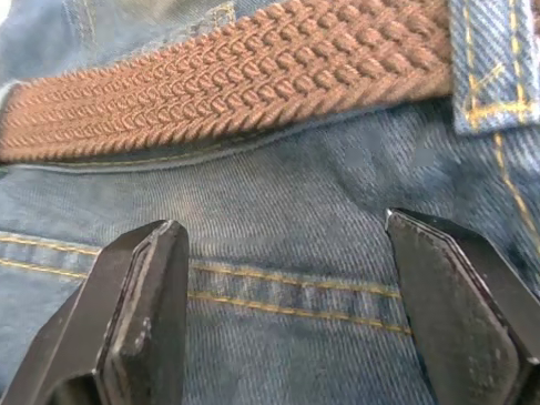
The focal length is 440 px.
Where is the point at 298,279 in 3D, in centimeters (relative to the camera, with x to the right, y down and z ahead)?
(0.6, 1.7, 9.7)

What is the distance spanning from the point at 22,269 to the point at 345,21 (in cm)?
11.0

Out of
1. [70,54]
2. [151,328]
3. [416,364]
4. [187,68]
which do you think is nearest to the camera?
[151,328]

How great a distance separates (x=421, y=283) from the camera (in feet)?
0.267

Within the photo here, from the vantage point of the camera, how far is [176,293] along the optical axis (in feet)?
0.255

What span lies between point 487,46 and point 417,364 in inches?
2.49

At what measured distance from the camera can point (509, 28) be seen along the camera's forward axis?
3.19 inches

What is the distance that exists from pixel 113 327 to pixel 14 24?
0.173m

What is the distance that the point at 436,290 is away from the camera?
0.076 m

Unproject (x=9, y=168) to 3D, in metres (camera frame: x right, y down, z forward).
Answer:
(-0.088, -0.012, 0.141)

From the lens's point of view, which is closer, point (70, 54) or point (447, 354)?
point (447, 354)

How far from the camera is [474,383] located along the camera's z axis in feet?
0.217

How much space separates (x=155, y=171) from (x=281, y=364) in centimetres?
6.3

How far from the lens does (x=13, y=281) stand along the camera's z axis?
120 millimetres

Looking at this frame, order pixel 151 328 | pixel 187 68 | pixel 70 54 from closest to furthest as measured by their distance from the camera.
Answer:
pixel 151 328, pixel 187 68, pixel 70 54

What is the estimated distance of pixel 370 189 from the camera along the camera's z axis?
0.317 feet

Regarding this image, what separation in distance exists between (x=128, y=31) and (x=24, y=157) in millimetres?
58

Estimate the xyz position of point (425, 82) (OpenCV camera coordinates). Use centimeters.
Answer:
(3.0, -2.3, 8.4)

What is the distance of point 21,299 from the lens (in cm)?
11.6

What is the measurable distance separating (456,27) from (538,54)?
1.6 cm

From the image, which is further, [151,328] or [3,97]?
[3,97]

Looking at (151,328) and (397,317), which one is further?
(397,317)

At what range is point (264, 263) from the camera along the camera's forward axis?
10.1 centimetres
